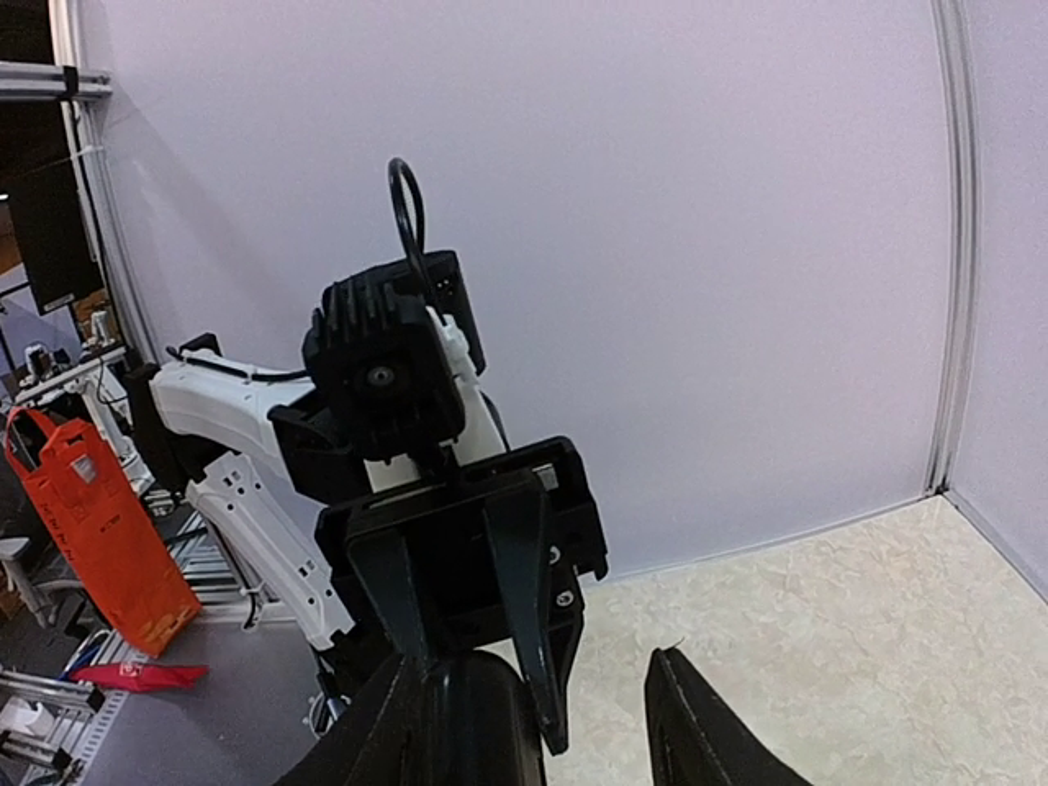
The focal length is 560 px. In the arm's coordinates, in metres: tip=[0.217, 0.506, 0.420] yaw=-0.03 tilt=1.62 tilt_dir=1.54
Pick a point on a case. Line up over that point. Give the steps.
Case: at (483, 727)
Spot straight below the gripper: below the picture
Gap right in the picture ≈ -0.014 m
Gap up in the picture ≈ 0.004 m
Picture right, in the arm's axes = (cos(yaw), sin(yaw)) = (cos(-0.03), sin(-0.03)) = (1.000, -0.030)
Picture up, in the arm's axes = (-sin(yaw), cos(yaw)) = (0.030, 1.000)
Move = gap right × picture right + gap up × picture up = -0.014 × (1.000, -0.030) + 0.004 × (0.030, 1.000) = (-0.014, 0.004) m
New position = tip + move = (0.217, 0.506) + (-0.014, 0.004) = (0.203, 0.510) m
Length of the move = √((-0.014)² + 0.004²) = 0.015 m
Lined up before moving (within 0.02 m)? 0.015 < 0.02, so yes
